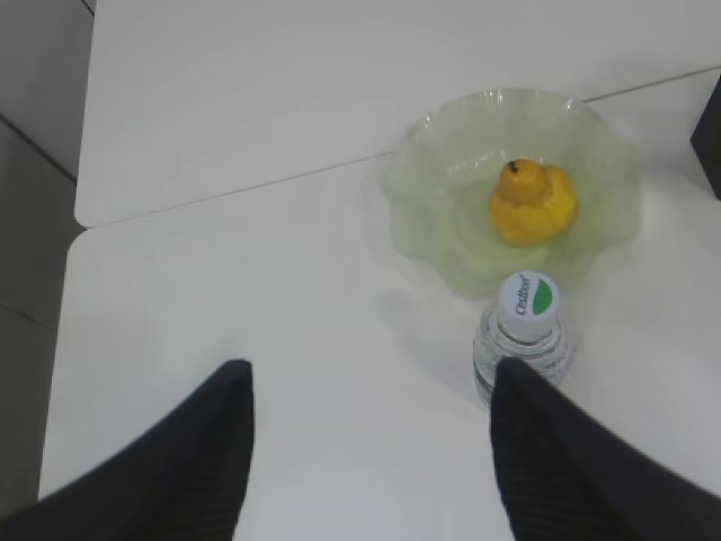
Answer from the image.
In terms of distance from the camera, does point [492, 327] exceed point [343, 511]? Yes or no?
No.
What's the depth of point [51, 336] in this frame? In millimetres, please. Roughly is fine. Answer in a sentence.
The camera's distance to point [51, 336] comes out to 1261 mm.
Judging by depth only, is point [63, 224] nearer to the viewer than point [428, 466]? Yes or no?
No.
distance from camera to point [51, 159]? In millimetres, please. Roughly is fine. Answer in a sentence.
The range from the camera to point [51, 159] is 1370 mm.
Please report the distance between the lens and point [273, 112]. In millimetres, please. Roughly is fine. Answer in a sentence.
From the lens, point [273, 112] is about 649 mm away.
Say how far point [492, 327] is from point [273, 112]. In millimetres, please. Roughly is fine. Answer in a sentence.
A straight line from point [492, 327] to point [273, 112] would be 422 mm long.
